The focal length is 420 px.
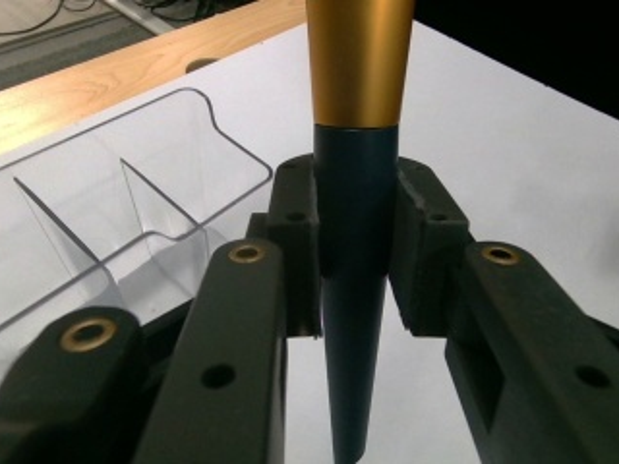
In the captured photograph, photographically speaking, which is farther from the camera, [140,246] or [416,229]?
[140,246]

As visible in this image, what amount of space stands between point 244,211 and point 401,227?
10.5 cm

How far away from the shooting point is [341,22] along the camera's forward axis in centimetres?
8.2

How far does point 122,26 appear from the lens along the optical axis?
168.0 centimetres

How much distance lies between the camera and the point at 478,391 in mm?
72

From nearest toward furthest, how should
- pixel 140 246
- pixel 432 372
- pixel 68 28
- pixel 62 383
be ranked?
pixel 62 383, pixel 140 246, pixel 432 372, pixel 68 28

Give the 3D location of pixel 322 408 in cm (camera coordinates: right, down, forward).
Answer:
(0.7, 9.1, 21.6)

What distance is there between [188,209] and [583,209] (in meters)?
0.31

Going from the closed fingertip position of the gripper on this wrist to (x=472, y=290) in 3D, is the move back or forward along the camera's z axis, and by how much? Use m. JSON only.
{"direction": "back", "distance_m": 0.035}

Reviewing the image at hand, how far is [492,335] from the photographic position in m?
0.06

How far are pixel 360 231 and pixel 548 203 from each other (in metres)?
0.30

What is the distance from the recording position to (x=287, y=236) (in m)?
0.08

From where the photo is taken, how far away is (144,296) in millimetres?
169

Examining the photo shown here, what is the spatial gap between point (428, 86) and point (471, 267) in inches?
15.38

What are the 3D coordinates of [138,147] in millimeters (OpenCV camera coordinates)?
(-81, -40, 202)

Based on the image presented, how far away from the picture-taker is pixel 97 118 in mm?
333

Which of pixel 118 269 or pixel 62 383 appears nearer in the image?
pixel 62 383

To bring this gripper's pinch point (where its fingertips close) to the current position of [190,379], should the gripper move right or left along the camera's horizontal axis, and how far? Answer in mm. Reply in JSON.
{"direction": "left", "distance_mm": 24}

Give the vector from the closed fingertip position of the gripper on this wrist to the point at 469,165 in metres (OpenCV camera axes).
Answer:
(0.127, -0.052, 0.244)

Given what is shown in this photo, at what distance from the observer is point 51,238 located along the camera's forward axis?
0.606ft

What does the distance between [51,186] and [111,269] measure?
63 millimetres

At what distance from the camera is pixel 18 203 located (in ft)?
0.56

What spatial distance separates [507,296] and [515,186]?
31.4cm

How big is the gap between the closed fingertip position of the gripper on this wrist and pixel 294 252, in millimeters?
27

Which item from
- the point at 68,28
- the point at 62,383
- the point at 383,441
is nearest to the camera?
the point at 62,383

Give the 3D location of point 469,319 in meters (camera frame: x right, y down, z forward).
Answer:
(0.029, 0.016, 0.076)
